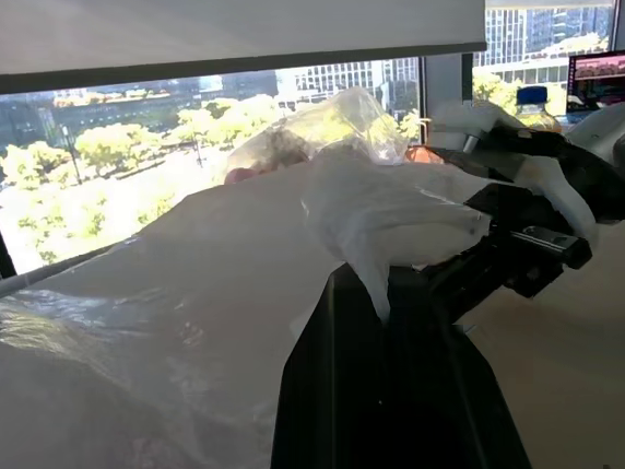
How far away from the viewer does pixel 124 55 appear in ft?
2.303

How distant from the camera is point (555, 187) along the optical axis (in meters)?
0.211

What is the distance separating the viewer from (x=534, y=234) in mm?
205

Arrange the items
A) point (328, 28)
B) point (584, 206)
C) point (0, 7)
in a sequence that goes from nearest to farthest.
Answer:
point (584, 206) → point (0, 7) → point (328, 28)

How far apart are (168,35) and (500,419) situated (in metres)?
0.814

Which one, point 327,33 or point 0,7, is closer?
point 0,7

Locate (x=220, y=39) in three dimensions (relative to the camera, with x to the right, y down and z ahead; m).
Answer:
(-0.168, -0.355, 0.789)

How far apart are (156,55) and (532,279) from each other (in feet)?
2.352

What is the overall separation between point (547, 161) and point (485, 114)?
39 mm

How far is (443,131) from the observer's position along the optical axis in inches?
9.05

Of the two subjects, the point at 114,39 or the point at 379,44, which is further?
the point at 379,44

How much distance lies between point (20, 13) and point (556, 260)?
0.738 m

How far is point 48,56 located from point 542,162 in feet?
2.295

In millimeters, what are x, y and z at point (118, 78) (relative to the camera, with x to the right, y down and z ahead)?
(-323, -261, 724)

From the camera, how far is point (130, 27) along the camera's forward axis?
0.698 m

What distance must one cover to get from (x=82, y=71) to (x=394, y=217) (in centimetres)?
74.0

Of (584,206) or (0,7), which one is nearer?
(584,206)

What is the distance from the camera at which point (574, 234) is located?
0.681ft

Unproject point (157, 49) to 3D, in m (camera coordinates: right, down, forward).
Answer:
(-0.260, -0.311, 0.730)

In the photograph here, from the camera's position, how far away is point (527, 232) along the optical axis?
207 millimetres

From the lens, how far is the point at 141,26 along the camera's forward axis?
707mm

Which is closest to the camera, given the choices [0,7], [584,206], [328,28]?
[584,206]

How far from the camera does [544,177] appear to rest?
0.698 ft
